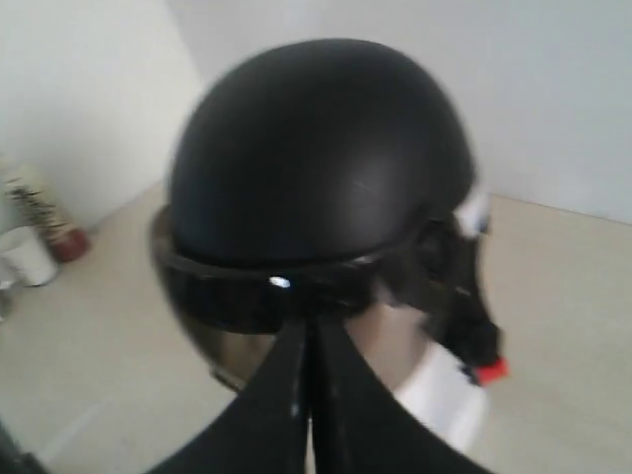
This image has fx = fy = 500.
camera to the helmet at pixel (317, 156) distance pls Estimated at 0.264 meters.
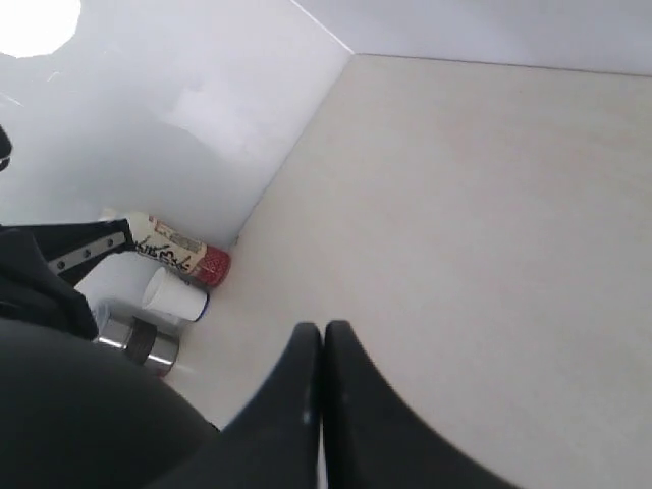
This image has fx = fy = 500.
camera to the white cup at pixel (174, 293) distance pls Estimated at 0.847 meters.
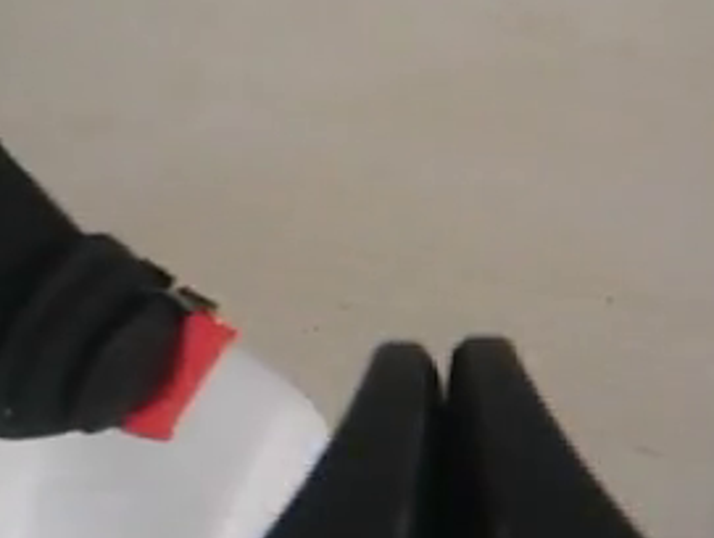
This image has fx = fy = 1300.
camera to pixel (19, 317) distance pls Estimated at 0.182 meters.
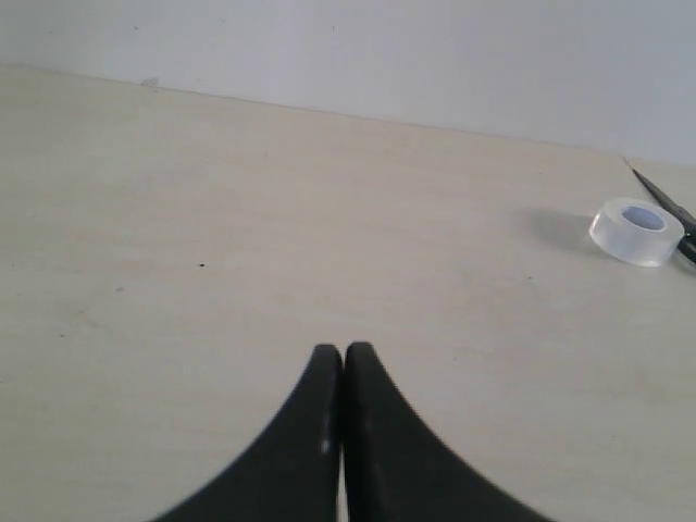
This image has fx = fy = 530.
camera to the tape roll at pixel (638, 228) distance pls Estimated at 0.463 meters.
